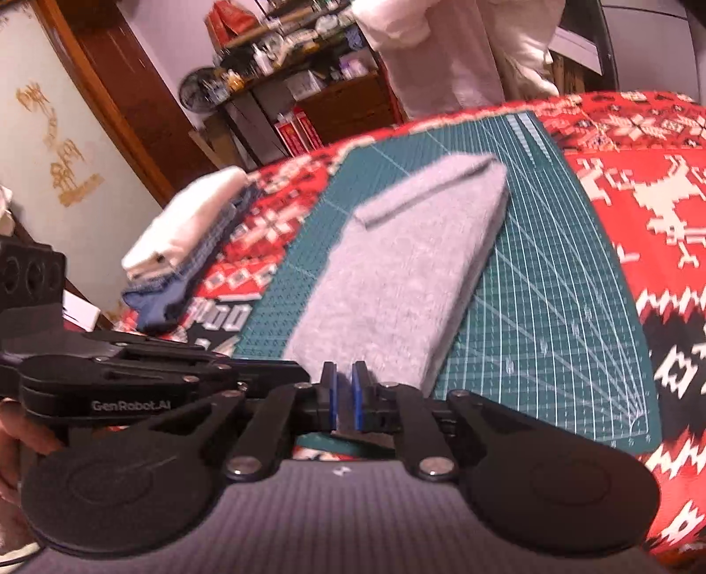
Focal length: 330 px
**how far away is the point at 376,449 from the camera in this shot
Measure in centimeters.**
15.3 centimeters

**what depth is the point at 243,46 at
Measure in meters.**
1.430 meters

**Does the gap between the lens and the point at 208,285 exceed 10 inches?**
yes

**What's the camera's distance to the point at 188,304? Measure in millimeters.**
357 millimeters

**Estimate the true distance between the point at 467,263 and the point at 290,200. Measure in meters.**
0.320 meters

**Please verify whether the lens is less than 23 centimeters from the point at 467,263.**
yes

